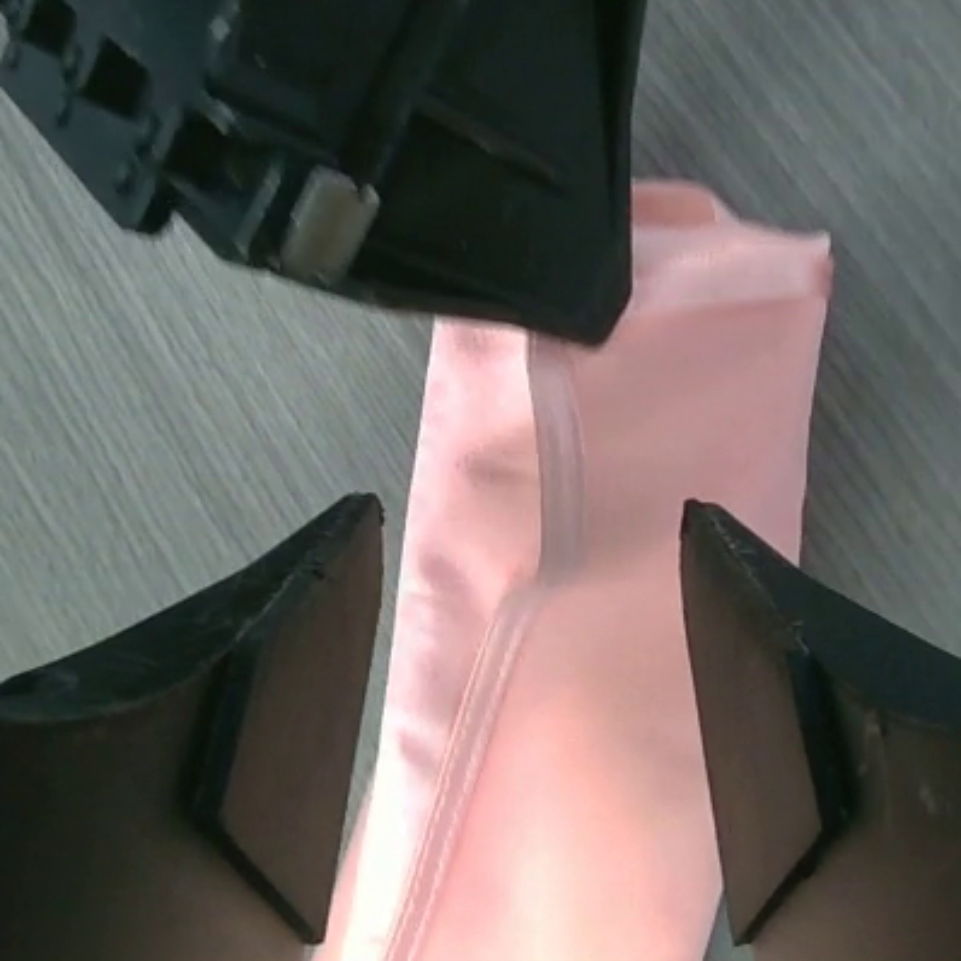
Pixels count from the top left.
<question>How far is it from the fingertips to the cloth at pixel (532, 851)? Answer in cm.</question>
<answer>8.8 centimetres</answer>
